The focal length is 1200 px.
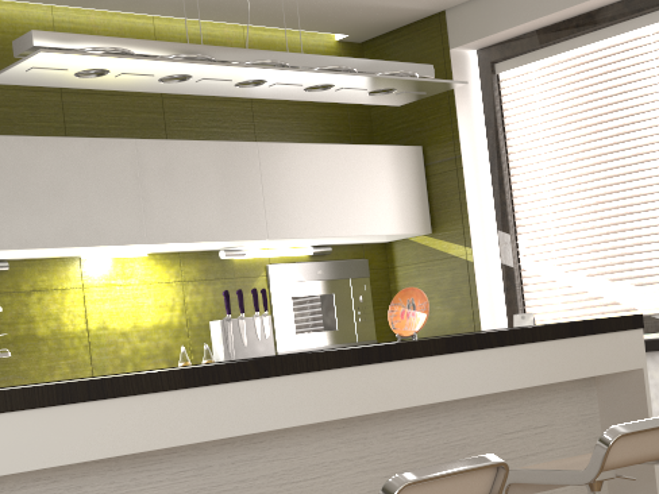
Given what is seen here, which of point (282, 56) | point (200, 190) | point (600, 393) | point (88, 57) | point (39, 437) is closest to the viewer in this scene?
point (39, 437)

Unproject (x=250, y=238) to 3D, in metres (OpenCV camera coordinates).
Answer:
(-0.34, -0.04, 5.18)

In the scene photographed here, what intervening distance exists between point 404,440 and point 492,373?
35 cm

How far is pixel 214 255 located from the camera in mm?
5459

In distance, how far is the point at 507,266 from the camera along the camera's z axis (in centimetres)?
587

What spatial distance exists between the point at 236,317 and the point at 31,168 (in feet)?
4.52

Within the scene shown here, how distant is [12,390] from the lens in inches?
106

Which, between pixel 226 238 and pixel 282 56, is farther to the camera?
pixel 226 238

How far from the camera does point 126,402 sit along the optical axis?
2.90m

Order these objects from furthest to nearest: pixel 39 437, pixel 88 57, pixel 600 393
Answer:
pixel 600 393 → pixel 88 57 → pixel 39 437

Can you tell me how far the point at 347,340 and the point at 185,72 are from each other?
2664mm

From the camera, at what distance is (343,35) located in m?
6.14

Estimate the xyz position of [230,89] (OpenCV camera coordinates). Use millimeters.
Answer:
(-315, -495, 3824)

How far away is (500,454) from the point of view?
13.6ft

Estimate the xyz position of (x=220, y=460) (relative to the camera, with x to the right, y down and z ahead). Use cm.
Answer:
(-30, 60, 333)

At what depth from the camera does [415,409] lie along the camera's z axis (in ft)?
12.8

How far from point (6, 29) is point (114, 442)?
2.57 m

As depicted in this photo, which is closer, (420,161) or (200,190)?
(200,190)

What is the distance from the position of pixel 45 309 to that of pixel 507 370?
77.3 inches

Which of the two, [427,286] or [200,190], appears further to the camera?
[427,286]

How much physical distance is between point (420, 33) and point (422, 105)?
35 cm

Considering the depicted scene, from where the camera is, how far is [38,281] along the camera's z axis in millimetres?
4819

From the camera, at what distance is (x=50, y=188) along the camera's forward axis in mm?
4539
